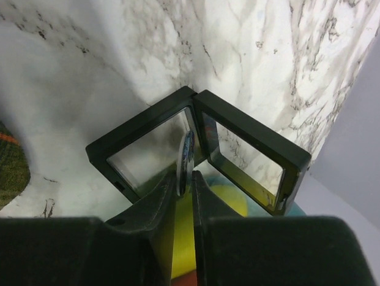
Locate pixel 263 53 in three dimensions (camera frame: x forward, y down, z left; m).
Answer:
(0.165, -0.062, -0.051)

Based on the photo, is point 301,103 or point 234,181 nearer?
point 234,181

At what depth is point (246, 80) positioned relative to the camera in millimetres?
173

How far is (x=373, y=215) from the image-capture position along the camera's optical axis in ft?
1.343

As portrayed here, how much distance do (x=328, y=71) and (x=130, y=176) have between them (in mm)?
221

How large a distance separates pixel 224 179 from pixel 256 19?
0.141m

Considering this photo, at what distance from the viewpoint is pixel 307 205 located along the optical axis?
46.2 centimetres

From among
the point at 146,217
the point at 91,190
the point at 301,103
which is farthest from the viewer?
the point at 301,103

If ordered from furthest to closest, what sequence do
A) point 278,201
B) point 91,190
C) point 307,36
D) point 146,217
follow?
point 307,36
point 91,190
point 278,201
point 146,217

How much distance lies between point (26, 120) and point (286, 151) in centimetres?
11.0

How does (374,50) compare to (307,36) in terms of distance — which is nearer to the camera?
(307,36)

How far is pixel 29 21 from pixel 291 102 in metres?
0.223

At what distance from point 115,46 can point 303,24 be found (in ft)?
0.456

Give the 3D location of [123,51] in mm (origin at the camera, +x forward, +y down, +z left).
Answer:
(109, -41, 30)

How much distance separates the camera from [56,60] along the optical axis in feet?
0.312

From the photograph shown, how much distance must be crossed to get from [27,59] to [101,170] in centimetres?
6.3

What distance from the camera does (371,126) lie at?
1.080 ft

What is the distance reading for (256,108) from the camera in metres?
0.207

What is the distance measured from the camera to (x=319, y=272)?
29 mm

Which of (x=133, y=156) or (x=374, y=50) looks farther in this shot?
(x=374, y=50)

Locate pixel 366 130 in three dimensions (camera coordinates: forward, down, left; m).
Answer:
(0.339, -0.018, -0.256)

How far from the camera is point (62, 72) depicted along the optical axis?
0.099 meters

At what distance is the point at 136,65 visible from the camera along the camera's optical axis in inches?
4.59
